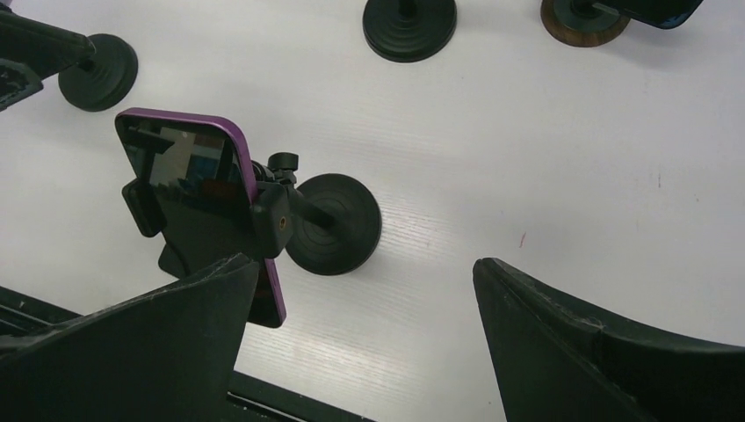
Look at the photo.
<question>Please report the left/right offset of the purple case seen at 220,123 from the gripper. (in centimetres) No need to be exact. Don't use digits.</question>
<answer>seven centimetres to the left</answer>
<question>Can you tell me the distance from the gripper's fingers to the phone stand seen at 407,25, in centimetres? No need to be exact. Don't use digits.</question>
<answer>thirty-eight centimetres</answer>
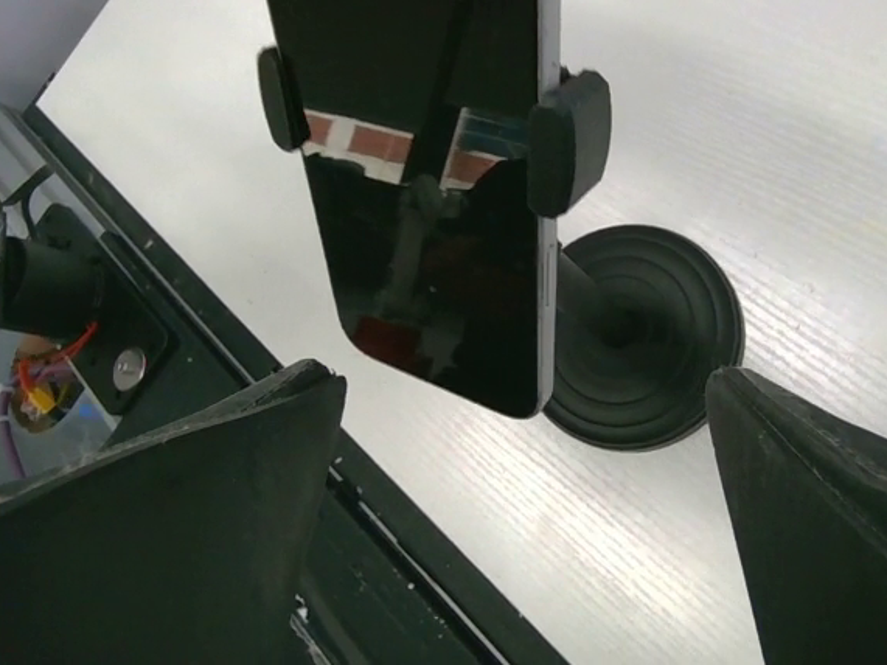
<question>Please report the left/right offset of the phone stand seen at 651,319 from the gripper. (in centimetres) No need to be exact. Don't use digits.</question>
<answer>six centimetres to the right</answer>
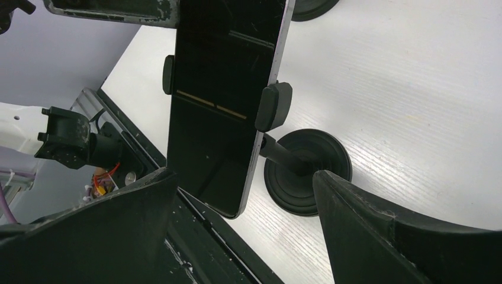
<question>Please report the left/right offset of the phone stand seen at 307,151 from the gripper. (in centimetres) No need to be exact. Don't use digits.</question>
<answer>eight centimetres to the right</answer>
